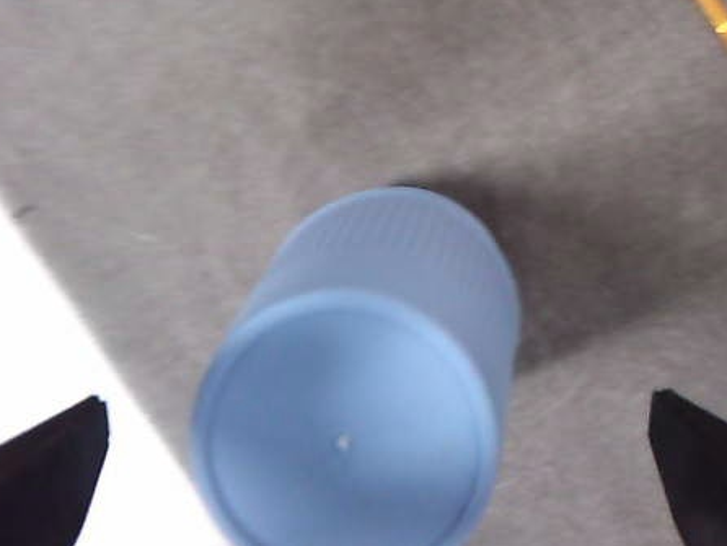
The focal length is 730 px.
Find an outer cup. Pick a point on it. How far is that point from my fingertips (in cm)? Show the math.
Where the fingertips would meet: pixel (384, 417), depth ≈ 12.3 cm
Outer cup: pixel (352, 401), depth ≈ 13.5 cm
Forward = object depth - fingertip depth = 13.5 - 12.3 = 1.2 cm
Right of the fingertips ≈ -0.6 cm
Down from the fingertips ≈ 0.0 cm
Straight-line distance = sqrt(forward^2 + right^2 + down^2) = sqrt(1.2^2 + (-0.6)^2 + 0.0^2) = 1.3 cm
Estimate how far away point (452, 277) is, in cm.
16.0
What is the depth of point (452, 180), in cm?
27.1
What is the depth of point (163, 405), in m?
0.292
